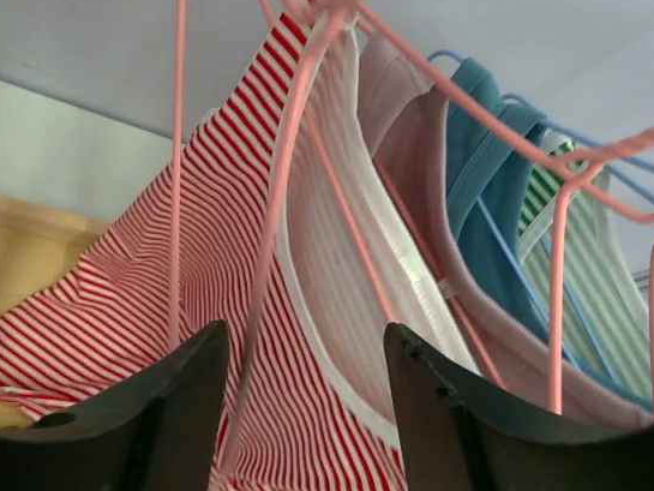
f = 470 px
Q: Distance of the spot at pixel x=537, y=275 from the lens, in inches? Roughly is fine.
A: 15 inches.
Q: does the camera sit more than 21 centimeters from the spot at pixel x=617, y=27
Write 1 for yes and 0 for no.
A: 1
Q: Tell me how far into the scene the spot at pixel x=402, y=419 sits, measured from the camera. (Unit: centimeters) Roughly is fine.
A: 11 centimeters.
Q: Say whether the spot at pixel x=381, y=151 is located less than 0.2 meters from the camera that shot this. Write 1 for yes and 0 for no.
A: 0
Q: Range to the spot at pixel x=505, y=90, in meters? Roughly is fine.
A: 0.53 meters.
